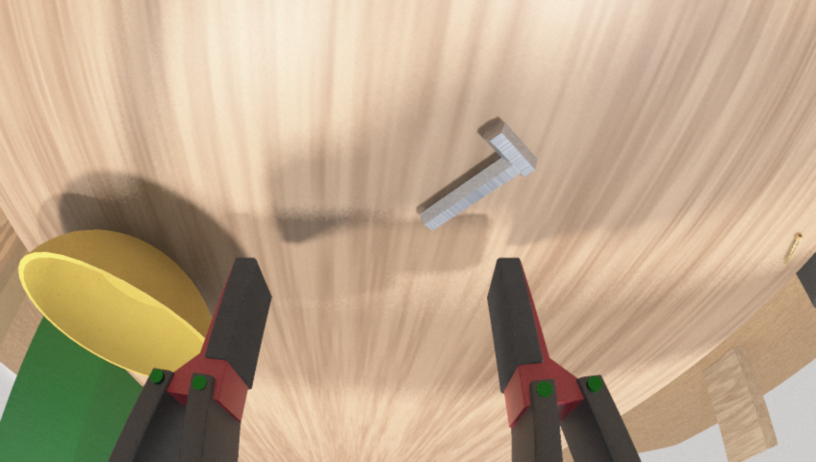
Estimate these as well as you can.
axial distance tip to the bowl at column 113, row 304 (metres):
0.016
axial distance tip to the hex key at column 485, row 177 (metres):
0.016
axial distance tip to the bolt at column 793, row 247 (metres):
0.016
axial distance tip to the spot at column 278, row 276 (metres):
0.025
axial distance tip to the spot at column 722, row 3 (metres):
0.020
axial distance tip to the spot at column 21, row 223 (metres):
0.027
